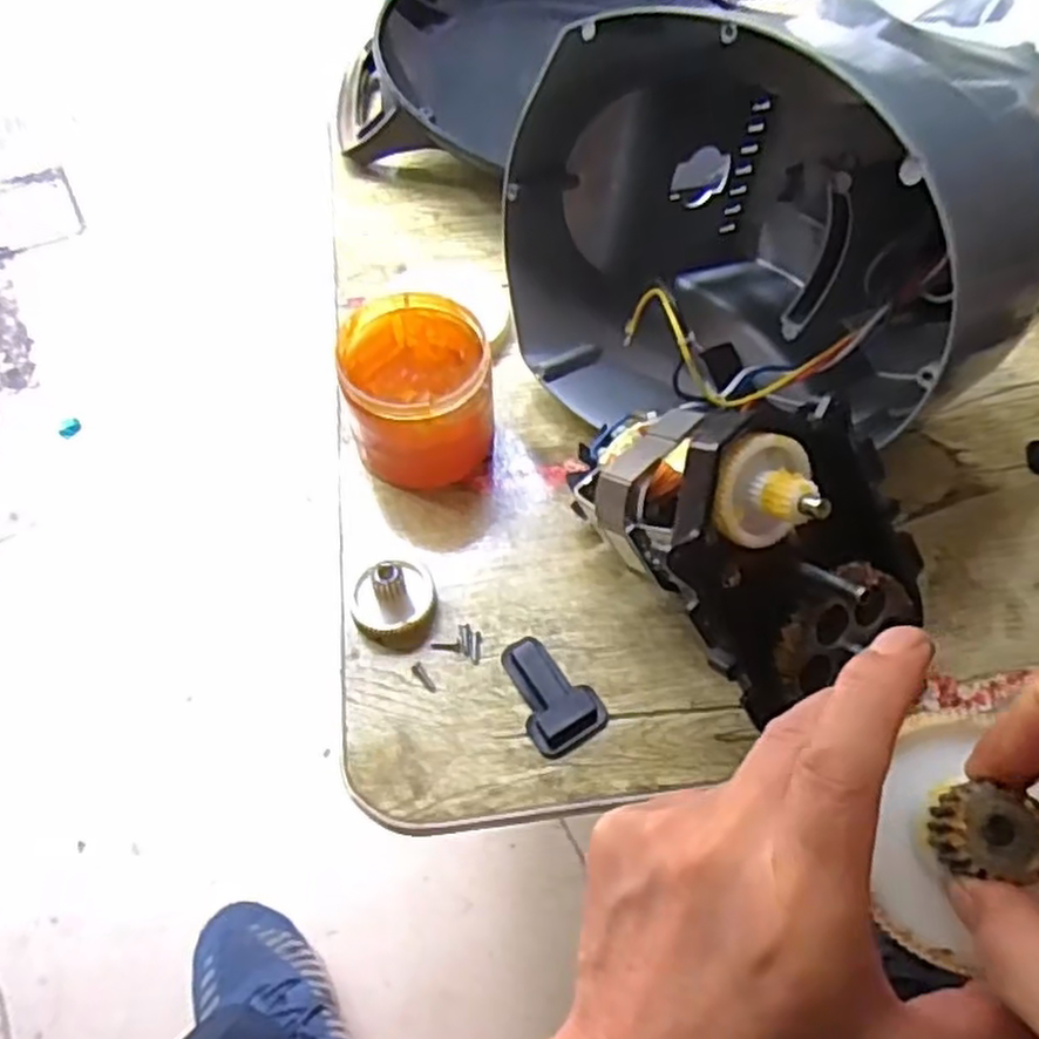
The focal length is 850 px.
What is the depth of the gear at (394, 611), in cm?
43.4
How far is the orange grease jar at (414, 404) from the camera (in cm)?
48.0
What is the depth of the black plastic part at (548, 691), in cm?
42.5
